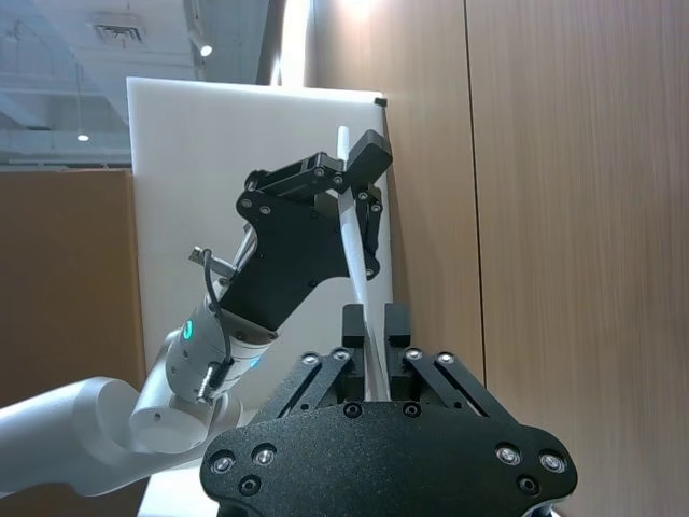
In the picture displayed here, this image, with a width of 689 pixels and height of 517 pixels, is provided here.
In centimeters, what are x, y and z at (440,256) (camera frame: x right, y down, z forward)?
(16.4, -0.2, 73.6)

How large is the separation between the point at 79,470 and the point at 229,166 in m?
0.62

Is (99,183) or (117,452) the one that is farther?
(99,183)

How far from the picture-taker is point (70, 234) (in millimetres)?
756

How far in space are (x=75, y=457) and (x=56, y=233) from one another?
0.56 m

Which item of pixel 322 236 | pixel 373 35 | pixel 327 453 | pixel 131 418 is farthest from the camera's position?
pixel 373 35

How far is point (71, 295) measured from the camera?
0.76 m

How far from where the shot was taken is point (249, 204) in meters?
0.23

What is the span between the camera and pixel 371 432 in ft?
0.37

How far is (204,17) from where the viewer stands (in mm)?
3127

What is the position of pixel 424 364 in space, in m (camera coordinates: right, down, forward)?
(0.028, 0.038, 0.150)

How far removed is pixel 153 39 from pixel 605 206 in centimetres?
334.7

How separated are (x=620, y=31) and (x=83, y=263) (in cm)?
84.9

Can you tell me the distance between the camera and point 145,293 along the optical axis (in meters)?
0.81

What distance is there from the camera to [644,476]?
399mm

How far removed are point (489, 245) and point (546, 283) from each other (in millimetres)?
117

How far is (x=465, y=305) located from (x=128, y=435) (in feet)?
1.63

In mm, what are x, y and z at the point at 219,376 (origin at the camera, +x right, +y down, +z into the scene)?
(-86, 80, 285)

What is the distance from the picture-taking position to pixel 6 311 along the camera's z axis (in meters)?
0.73

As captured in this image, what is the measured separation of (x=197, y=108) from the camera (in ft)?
2.70

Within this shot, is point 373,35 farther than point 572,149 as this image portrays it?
Yes

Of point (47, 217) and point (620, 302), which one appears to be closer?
point (620, 302)

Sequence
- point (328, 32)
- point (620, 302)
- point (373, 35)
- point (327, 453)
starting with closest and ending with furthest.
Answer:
point (327, 453) < point (620, 302) < point (373, 35) < point (328, 32)
